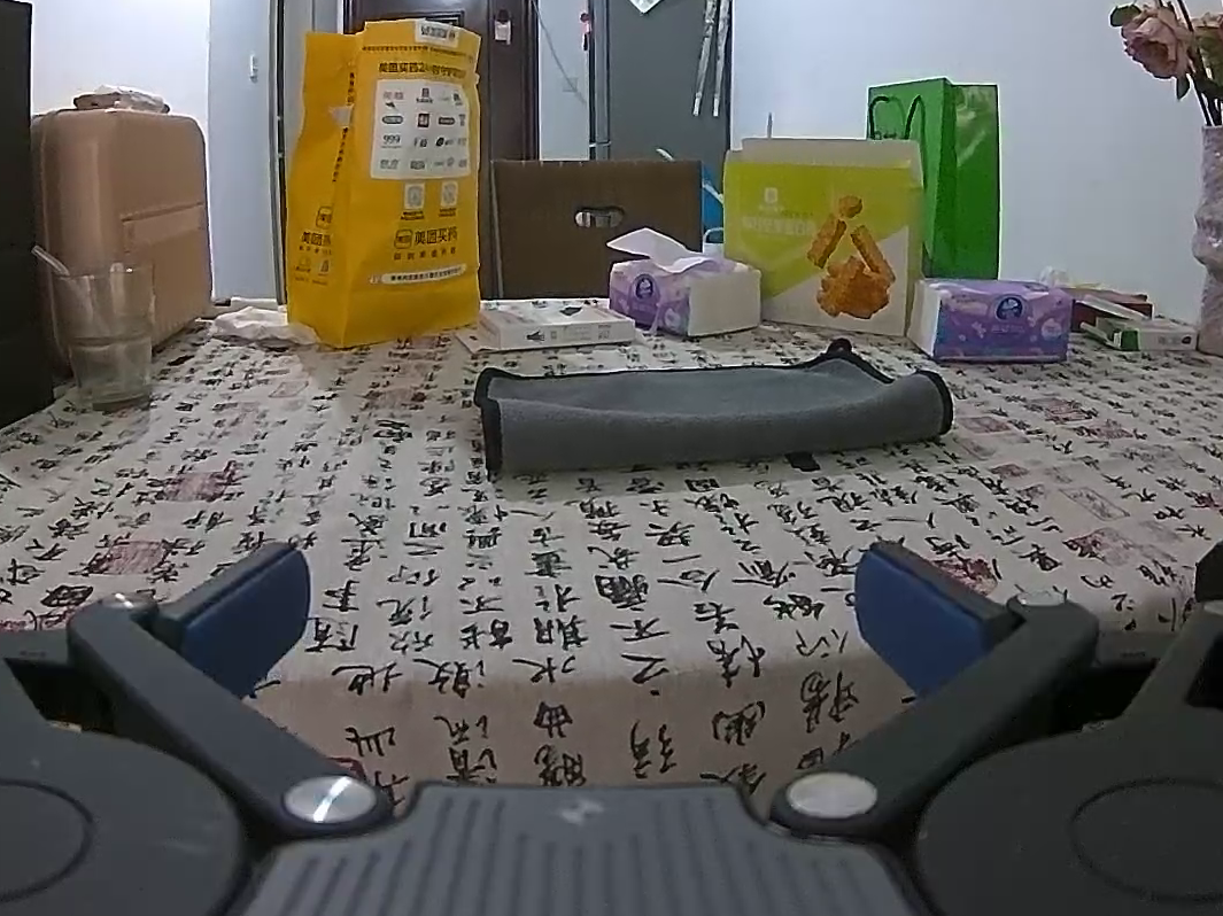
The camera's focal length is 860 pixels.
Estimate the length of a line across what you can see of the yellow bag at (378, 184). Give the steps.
True span ≈ 19.3 cm
Edges: (287, 184), (478, 184)
Span in pixels = 478 - 287 = 191 px
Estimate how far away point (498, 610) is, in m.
0.33
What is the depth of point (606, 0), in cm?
334.2
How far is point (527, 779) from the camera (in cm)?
28.2
